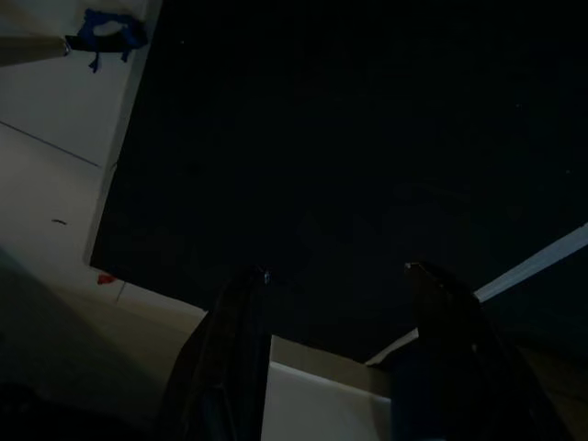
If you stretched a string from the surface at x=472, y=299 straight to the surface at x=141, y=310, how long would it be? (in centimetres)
around 85 cm
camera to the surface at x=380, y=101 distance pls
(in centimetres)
around 33 cm
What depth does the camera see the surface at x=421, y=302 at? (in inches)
around 4 in
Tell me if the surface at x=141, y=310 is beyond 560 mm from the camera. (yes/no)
yes
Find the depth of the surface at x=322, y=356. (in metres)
around 0.85 m
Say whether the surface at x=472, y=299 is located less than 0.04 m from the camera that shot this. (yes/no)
no
